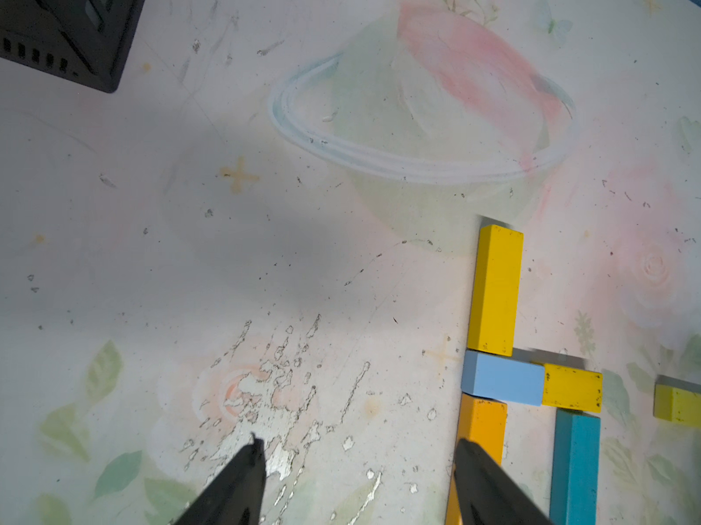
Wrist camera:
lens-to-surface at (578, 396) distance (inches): 8.6
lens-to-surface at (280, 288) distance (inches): 7.7
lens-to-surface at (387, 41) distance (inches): 9.3
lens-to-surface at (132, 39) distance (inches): 7.7
